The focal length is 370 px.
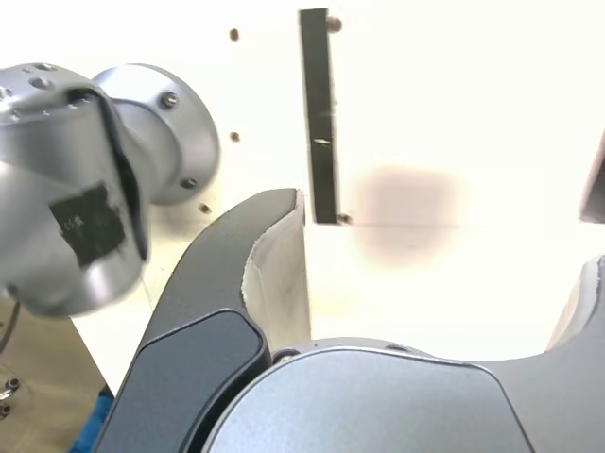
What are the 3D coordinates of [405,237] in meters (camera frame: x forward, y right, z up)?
(0.292, 0.084, -0.008)

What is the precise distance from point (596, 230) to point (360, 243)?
0.170m

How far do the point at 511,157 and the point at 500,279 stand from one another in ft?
0.353

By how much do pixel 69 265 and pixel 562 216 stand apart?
1.033ft

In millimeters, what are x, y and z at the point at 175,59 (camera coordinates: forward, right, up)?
(244, -83, 111)

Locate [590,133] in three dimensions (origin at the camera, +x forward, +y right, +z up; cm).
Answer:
(23.2, 18.5, 5.9)

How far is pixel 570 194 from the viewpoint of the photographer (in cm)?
25.5

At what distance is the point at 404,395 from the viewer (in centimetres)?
5.3

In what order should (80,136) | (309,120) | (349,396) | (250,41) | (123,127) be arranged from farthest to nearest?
(309,120) → (250,41) → (123,127) → (80,136) → (349,396)

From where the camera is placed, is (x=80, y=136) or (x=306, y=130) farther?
(x=306, y=130)

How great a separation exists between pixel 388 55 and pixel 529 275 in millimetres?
207

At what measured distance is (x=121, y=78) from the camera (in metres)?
0.240

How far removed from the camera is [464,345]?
34.6 centimetres

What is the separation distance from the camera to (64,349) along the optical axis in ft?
4.967

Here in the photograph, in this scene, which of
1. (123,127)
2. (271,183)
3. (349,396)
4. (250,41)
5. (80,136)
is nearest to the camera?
(349,396)

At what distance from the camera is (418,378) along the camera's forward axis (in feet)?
0.178

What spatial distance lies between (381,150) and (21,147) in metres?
0.203

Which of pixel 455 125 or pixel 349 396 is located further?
pixel 455 125

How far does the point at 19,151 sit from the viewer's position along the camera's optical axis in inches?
5.75

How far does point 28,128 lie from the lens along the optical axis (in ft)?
0.480

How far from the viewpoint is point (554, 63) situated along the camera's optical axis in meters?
0.214

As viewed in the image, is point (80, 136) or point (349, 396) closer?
point (349, 396)

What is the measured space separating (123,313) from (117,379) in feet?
0.430
